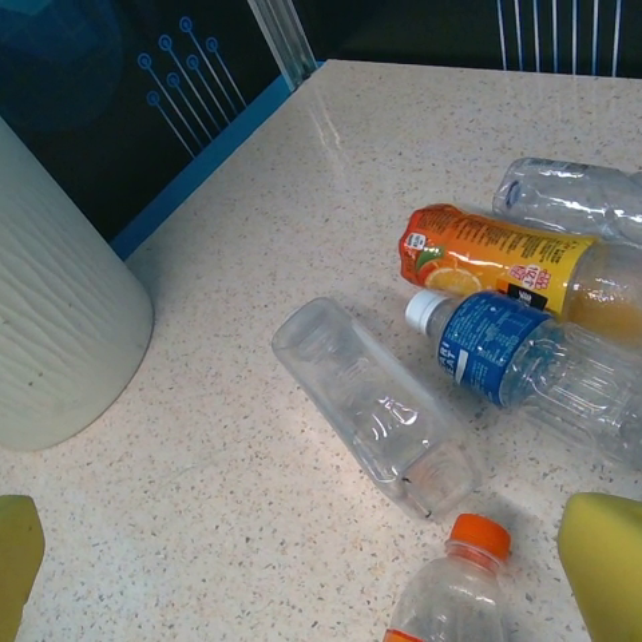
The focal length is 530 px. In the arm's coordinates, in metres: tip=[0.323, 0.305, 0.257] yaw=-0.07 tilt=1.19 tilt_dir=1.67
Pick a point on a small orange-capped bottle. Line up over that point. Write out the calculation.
Small orange-capped bottle: at (448, 602)
Where the gripper would land: below the picture
Offset right in the picture ≈ -0.006 m
Offset up in the picture ≈ 0.029 m
Picture right, in the arm's axes = (cos(yaw), sin(yaw)) = (cos(-0.07), sin(-0.07)) = (0.998, -0.070)
Picture up, in the arm's axes = (-sin(yaw), cos(yaw)) = (0.070, 0.998)
Move = offset right * picture right + offset up * picture up = -0.006 * (0.998, -0.070) + 0.029 * (0.070, 0.998) = (-0.004, 0.029) m
New position = tip + move = (0.323, 0.305) + (-0.004, 0.029) = (0.319, 0.334) m
Distance to move = sqrt((-0.004)^2 + 0.029^2) = 0.029 m
Lined up before the move (within 0.02 m)? 0.029 >= 0.02, so no
